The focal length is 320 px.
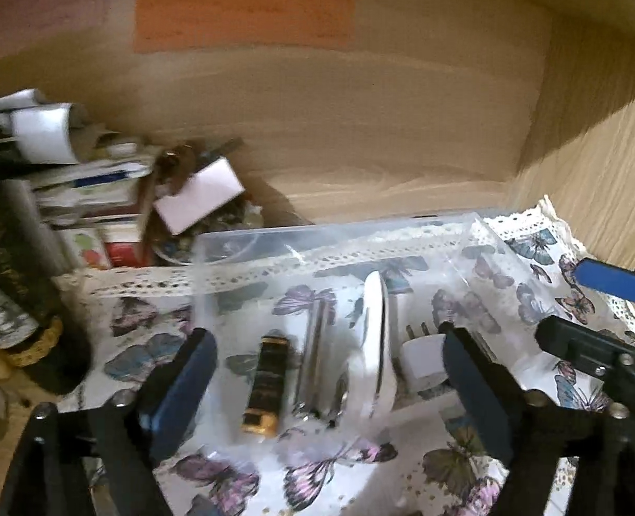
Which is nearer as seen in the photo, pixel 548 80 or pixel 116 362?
pixel 116 362

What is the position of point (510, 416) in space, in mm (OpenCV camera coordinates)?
(47, 40, 62)

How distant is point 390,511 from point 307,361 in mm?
126

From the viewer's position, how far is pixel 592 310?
29.2 centimetres

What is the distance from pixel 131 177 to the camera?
189mm

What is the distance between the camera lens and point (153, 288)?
0.782 feet

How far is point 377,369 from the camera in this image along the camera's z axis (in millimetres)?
192

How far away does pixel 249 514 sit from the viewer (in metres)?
0.143

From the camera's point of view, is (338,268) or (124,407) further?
(338,268)

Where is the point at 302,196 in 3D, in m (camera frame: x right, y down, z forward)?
(-0.017, -0.070, 0.365)

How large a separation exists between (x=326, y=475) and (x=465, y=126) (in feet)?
1.347

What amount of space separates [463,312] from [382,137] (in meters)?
0.211

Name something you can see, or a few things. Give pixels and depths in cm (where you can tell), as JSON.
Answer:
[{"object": "clear plastic box", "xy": [246, 242]}, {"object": "white plug adapter", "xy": [421, 359], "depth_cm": 20.3}, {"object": "butterfly cloth", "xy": [330, 477], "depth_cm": 16.9}, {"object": "dark bottle", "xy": [1, 263]}]

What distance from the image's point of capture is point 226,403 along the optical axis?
0.201m

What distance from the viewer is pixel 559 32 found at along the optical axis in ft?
0.881

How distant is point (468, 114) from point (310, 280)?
292 millimetres

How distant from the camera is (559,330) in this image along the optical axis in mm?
112

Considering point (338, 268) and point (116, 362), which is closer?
point (116, 362)
